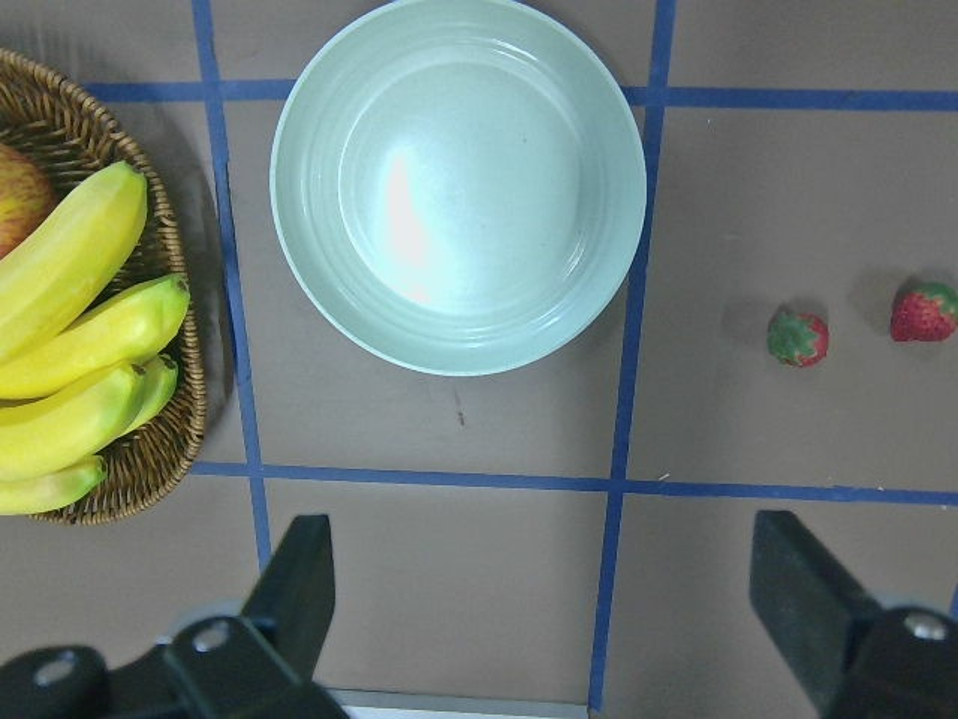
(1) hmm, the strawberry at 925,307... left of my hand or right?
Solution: Right.
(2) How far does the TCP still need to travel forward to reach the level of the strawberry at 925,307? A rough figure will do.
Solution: 23 cm.
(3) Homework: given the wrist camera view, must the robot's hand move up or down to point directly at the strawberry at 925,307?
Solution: Up.
